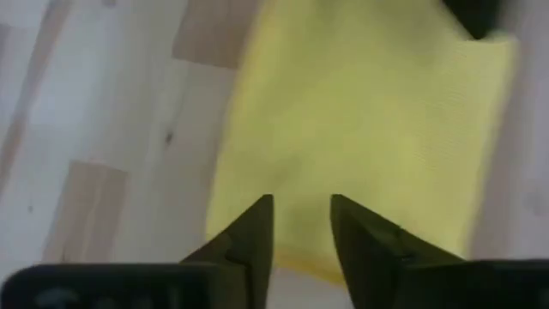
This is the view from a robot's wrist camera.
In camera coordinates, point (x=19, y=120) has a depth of 7 inches.
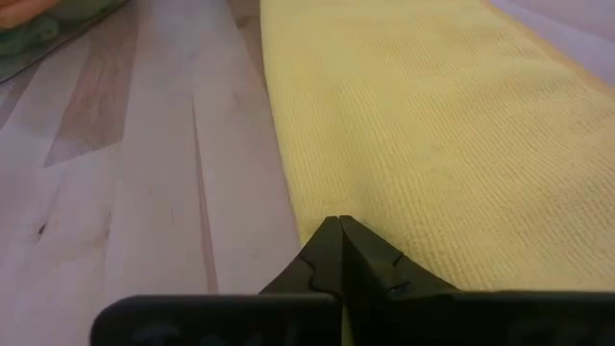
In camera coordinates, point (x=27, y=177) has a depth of 6 inches.
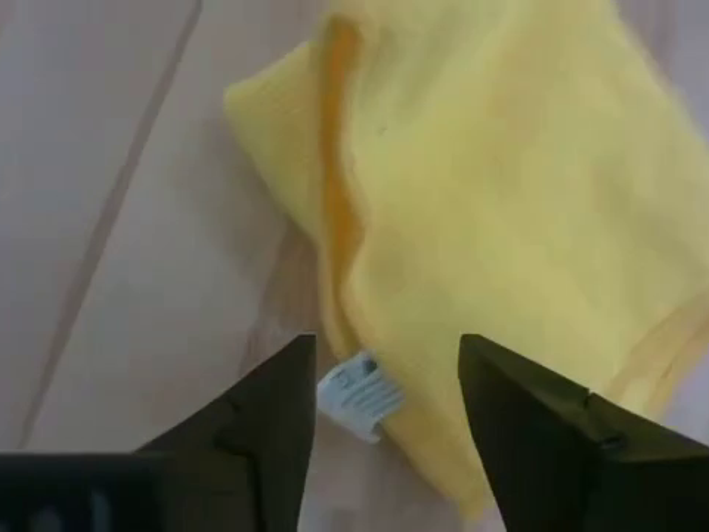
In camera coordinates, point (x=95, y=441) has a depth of 5 inches.
